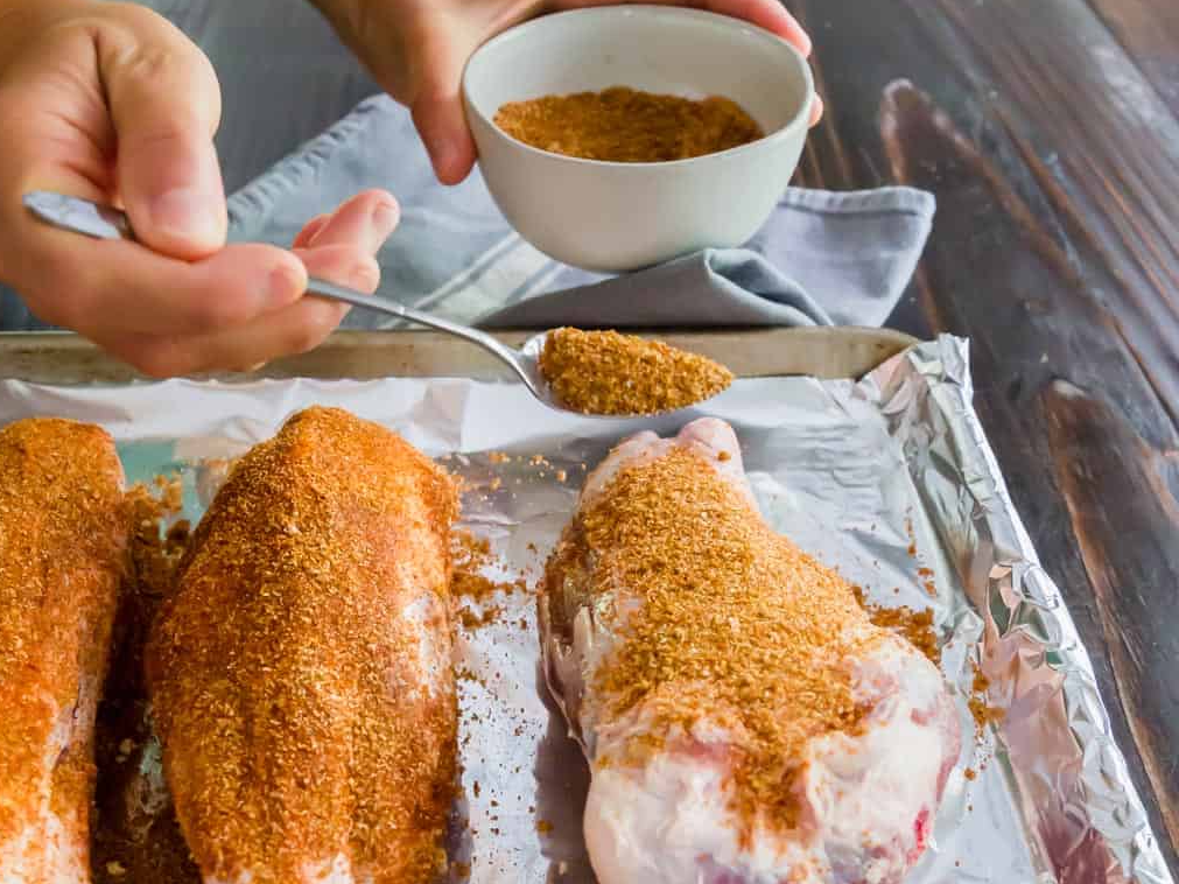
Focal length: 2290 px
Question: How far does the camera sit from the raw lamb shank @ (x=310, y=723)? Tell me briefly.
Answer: Its depth is about 21.9 inches.

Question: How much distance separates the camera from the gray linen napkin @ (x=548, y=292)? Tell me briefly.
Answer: About 29.1 inches from the camera.

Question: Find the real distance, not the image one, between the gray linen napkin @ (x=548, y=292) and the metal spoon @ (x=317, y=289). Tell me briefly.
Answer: My estimate is 6.1 inches.

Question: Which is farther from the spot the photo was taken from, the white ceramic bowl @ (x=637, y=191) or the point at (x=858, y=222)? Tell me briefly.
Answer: It's the point at (x=858, y=222).

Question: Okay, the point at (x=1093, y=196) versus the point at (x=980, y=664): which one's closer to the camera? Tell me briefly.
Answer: Closer: the point at (x=980, y=664)

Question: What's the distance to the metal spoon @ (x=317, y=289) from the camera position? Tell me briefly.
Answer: That's 23.5 inches.

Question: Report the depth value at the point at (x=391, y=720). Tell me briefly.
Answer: 22.4 inches from the camera.

